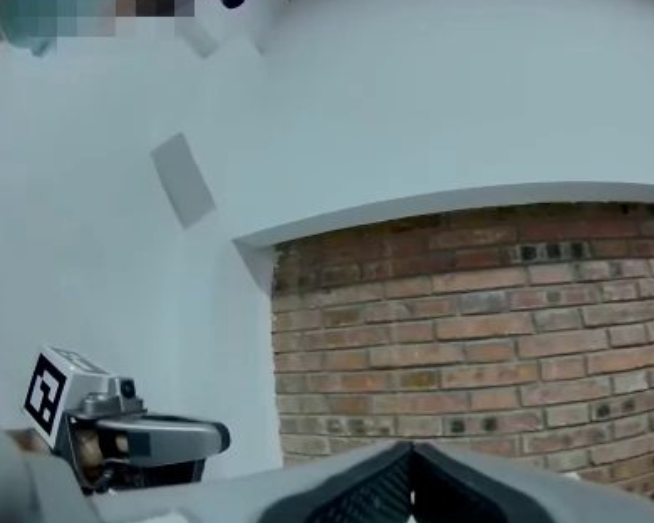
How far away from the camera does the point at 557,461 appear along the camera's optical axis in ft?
0.977

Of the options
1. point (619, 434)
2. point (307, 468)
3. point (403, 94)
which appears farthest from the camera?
point (403, 94)

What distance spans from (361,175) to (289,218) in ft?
0.670

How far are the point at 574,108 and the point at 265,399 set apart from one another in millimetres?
1165

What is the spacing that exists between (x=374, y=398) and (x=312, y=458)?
268 mm

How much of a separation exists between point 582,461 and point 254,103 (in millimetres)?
1505

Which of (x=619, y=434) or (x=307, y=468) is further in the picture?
(x=619, y=434)

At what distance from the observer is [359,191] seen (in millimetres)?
594

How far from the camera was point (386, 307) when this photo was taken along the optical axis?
0.632 meters

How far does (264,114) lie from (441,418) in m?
1.074

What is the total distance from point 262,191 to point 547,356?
852 mm

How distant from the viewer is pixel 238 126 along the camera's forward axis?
888 millimetres

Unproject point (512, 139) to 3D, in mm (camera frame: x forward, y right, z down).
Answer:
(471, 397, -307)

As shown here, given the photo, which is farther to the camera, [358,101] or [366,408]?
[358,101]

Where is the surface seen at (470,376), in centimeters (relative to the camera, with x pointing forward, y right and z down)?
(47.6, 32.4, 26.3)

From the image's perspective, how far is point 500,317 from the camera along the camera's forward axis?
0.488 metres

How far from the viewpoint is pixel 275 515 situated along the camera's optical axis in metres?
0.041

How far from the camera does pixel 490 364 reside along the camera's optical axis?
0.464 metres

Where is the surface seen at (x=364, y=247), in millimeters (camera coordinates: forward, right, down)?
(719, 104, -42)

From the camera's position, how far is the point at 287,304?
0.779m

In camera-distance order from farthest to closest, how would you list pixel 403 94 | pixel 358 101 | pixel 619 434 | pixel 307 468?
pixel 358 101 > pixel 403 94 > pixel 619 434 > pixel 307 468

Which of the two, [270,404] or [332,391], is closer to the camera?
[332,391]

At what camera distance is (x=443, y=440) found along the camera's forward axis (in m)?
0.453
